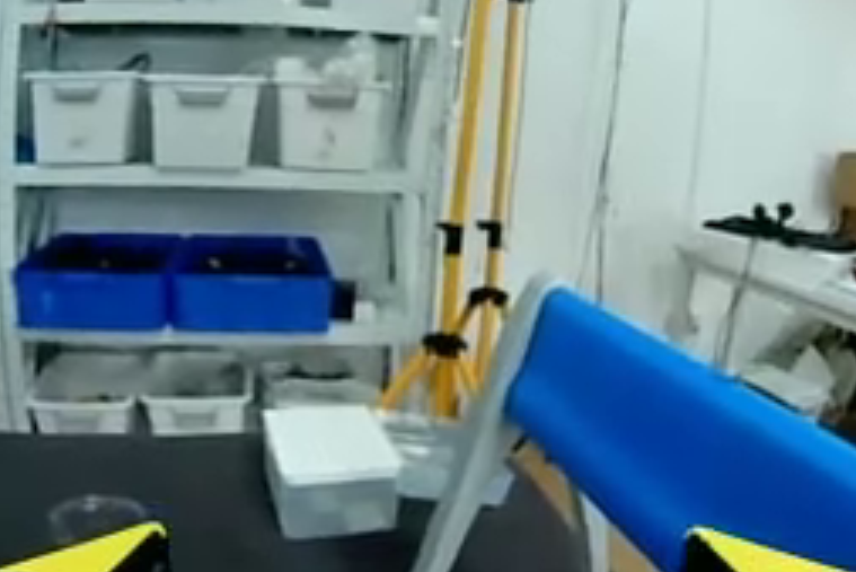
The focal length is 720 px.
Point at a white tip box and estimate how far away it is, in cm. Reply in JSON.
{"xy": [329, 458], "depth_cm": 58.7}
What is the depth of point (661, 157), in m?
2.701
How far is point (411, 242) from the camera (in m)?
2.318
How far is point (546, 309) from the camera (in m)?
0.349
